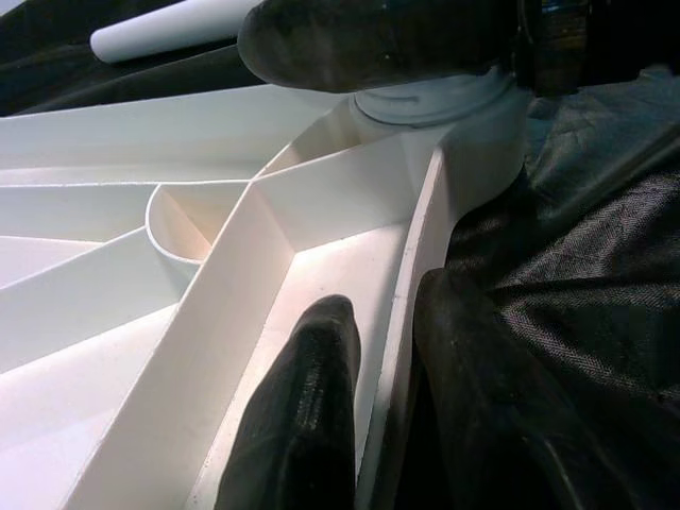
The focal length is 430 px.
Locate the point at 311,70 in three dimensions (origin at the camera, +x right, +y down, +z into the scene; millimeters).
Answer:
(-9, -48, 114)

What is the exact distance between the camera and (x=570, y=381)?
101mm

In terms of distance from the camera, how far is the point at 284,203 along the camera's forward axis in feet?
0.512

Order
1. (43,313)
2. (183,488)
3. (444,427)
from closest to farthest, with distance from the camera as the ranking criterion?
(444,427) → (183,488) → (43,313)

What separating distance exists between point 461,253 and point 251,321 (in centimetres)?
7.1

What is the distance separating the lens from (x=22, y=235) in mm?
232

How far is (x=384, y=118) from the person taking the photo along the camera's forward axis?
0.473ft

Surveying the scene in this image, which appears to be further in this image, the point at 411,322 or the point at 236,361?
the point at 236,361

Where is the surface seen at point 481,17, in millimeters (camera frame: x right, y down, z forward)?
(30, -52, 95)

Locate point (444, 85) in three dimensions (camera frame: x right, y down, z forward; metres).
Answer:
(0.029, -0.050, 0.127)

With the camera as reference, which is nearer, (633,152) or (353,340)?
(353,340)

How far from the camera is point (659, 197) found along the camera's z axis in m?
0.124

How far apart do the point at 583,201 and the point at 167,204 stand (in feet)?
0.475

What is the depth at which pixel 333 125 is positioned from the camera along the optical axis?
0.564ft

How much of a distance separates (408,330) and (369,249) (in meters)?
0.068

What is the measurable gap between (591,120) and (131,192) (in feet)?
0.587

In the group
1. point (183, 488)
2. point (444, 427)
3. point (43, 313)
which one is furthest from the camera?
point (43, 313)

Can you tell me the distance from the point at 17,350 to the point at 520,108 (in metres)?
0.208

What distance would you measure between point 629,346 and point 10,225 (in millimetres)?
280

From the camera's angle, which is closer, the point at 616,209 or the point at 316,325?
the point at 316,325

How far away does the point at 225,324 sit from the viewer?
0.425ft

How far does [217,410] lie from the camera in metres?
0.122

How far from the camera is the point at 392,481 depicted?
77 millimetres
